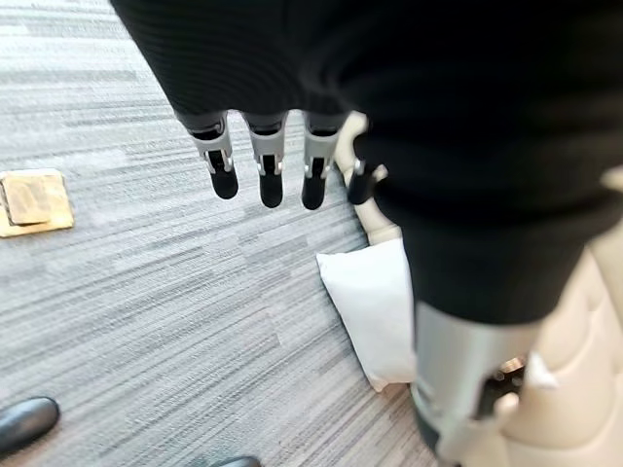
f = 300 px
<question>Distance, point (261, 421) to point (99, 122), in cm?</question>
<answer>approx. 66.0 centimetres</answer>
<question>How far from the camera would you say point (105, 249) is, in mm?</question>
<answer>approx. 533 millimetres</answer>
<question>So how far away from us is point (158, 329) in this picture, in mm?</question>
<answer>approx. 553 millimetres</answer>
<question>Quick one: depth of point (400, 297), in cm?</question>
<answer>approx. 72.4 centimetres</answer>
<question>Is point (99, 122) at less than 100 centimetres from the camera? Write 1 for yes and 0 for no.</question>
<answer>1</answer>
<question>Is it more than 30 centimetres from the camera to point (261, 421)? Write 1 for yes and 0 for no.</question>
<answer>1</answer>
